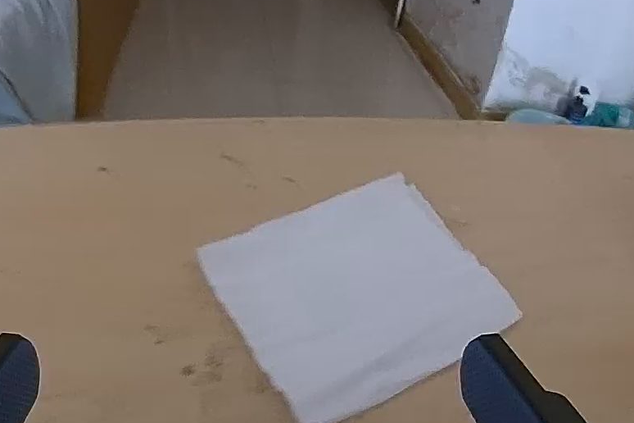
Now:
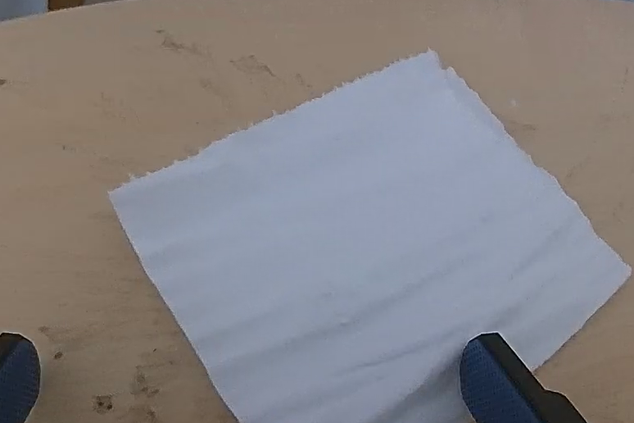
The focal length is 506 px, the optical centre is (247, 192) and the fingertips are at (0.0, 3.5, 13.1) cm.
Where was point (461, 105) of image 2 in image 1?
[416, 210]
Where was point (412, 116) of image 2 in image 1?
[384, 219]
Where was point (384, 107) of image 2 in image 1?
[366, 213]
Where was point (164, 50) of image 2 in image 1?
[221, 161]
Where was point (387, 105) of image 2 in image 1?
[368, 212]
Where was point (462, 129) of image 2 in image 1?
[416, 226]
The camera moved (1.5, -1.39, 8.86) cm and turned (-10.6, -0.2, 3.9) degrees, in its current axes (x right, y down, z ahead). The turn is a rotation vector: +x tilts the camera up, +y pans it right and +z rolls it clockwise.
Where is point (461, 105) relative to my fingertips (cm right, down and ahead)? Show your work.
Match in image 1: (416, 210)
Lens distortion: too large to triangulate
Estimated depth: about 15.0 cm
Right of the camera: about 6.8 cm
Down from the camera: about -2.8 cm
From the fingertips = (right, down, depth) - fingertips = (6.8, -2.8, 15.0) - (0.0, 3.5, 13.1) = (6.8, -6.3, 1.9) cm
Between the fingers? no
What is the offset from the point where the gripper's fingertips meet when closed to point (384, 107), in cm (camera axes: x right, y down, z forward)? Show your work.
Match in image 1: (366, 213)
Lens distortion: too large to triangulate
Estimated depth: about 14.8 cm
Right of the camera = (x - centre x) * depth / focal length = (384 - 247) * 14.8 / 506 = 4.0 cm
Down from the camera = (y - centre y) * depth / focal length = (107 - 192) * 14.8 / 506 = -2.5 cm
From the fingertips = (right, down, depth) - fingertips = (4.0, -2.5, 14.8) - (0.0, 3.5, 13.1) = (4.0, -6.0, 1.7) cm
Between the fingers? no
